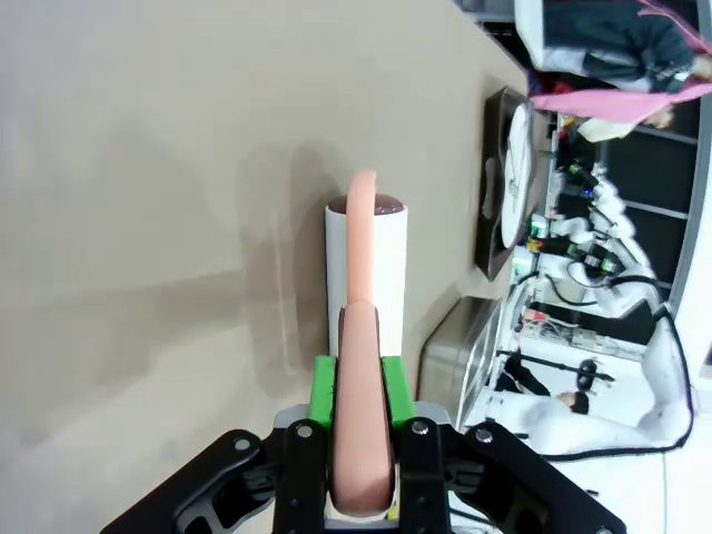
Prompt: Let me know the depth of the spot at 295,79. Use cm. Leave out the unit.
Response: 18.1

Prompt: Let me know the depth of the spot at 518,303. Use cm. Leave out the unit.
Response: 231.9

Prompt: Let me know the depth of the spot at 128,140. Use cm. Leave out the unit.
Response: 11.6

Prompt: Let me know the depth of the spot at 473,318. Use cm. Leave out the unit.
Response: 46.7

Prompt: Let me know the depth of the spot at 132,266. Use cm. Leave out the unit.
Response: 12.9

